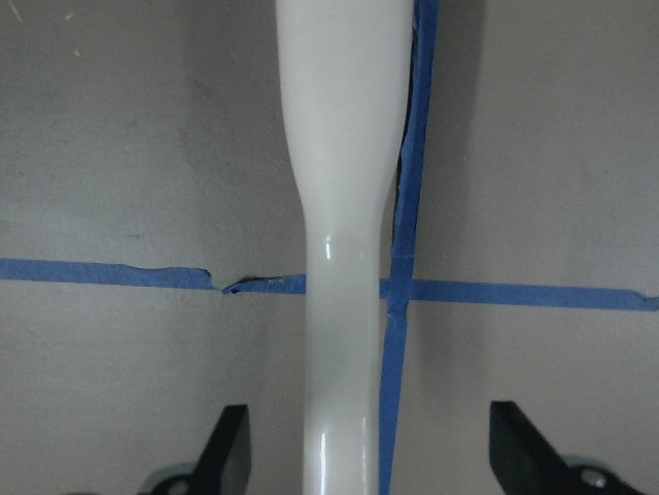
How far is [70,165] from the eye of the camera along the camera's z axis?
0.652 ft

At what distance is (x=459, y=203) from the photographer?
0.655 feet

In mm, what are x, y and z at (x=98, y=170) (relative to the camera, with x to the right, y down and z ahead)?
(-97, -33, 199)

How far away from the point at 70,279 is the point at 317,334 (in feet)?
0.440

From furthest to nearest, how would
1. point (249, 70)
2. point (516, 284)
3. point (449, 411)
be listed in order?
point (449, 411) → point (516, 284) → point (249, 70)

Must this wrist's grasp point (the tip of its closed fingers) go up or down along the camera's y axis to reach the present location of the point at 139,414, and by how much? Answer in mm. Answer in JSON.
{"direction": "down", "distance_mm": 23}

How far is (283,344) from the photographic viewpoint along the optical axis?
222mm

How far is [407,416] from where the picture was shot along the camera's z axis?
0.762 ft

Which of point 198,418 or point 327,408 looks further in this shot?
point 198,418

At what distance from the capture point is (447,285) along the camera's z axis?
211 millimetres

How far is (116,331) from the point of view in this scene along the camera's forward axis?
22.2 cm

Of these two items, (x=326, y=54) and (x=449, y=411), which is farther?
(x=449, y=411)

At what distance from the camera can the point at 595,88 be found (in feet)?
0.604

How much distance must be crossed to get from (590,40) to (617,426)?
0.178 meters

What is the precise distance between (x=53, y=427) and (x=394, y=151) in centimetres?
22.0

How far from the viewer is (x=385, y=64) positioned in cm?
13.8

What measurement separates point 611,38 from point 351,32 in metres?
0.111

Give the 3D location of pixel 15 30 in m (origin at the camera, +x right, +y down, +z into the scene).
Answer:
(-0.121, -0.084, 0.183)

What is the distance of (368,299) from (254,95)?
0.096 metres

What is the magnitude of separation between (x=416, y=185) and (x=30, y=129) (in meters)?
0.160

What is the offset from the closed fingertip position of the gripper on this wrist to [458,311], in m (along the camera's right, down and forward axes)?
(0.045, -0.030, 0.054)

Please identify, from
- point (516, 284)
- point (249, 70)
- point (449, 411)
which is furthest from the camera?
point (449, 411)

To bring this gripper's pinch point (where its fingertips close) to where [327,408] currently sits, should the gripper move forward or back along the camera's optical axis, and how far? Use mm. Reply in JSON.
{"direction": "back", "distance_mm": 18}

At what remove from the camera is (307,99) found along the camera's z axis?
0.137 metres

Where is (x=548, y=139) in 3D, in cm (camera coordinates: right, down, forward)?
(8.7, -4.4, 19.1)

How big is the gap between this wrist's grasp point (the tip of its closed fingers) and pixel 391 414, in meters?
0.077

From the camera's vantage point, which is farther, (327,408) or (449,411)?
(449,411)
